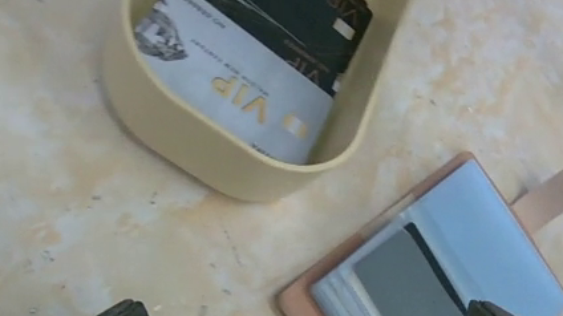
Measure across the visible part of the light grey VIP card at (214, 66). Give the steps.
True size: about 8.5 cm
Endpoints: (147, 15), (314, 142)
Apparent size = sqrt((314 - 147)^2 + (142 - 15)^2) = 210 px
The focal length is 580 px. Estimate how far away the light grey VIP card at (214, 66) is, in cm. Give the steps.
Depth = focal length * true size / apparent size = 580 * 8.5 / 210 = 23.5 cm
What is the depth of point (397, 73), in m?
0.319
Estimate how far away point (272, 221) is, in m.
0.248
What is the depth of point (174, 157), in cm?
21.9
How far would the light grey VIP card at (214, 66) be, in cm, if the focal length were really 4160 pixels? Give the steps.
Depth = focal length * true size / apparent size = 4160 * 8.5 / 210 = 168.4 cm
